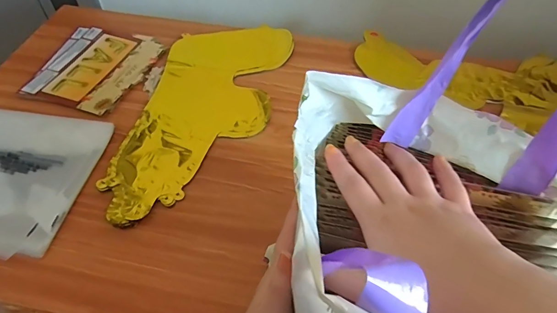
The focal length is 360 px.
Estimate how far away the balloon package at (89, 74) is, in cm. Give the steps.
Edges: (29, 96), (166, 47)
True size ≈ 25.3 cm
Size in the image = √((166 − 29)² + (96 − 47)²) = 145 px
Depth = focal length × true size / size in the image = 360 × 25.3 / 145 = 62.8 cm
